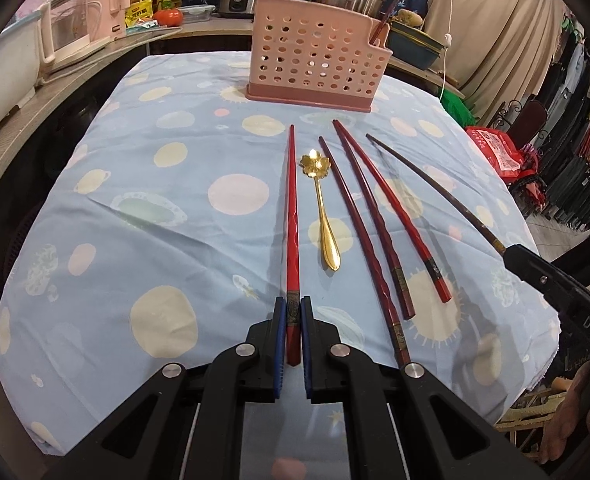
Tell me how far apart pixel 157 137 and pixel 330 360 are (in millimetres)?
261

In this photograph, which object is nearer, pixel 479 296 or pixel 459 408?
pixel 459 408

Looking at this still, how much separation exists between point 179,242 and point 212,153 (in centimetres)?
10.0

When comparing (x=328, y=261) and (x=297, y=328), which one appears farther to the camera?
(x=328, y=261)

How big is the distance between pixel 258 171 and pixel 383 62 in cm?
24.0

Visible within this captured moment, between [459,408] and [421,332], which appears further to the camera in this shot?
[421,332]

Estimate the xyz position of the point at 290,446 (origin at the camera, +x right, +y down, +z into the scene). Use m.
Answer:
(-0.002, 0.118, 0.100)

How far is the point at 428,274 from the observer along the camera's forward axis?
17.9cm

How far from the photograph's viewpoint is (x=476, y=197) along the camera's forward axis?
26.3 cm

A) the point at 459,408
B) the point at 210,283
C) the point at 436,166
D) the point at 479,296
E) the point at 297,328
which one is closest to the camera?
the point at 459,408

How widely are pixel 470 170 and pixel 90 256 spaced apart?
48.4cm

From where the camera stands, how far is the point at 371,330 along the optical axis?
0.147 meters

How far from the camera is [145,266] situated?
0.141m

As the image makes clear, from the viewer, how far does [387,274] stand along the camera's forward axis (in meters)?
0.172

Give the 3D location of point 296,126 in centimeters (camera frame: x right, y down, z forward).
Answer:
(0.2, -13.1, 25.6)

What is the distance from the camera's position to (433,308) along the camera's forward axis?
0.534 ft

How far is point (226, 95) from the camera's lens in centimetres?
27.6

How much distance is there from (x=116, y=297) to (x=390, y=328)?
18.8 centimetres

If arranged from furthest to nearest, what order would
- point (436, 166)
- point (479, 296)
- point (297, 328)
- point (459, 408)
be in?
point (436, 166) > point (479, 296) > point (297, 328) > point (459, 408)

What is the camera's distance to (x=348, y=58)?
0.777 feet

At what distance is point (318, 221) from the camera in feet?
0.612

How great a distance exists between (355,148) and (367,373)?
0.793 feet

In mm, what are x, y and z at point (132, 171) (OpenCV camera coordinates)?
(-153, -64, 182)
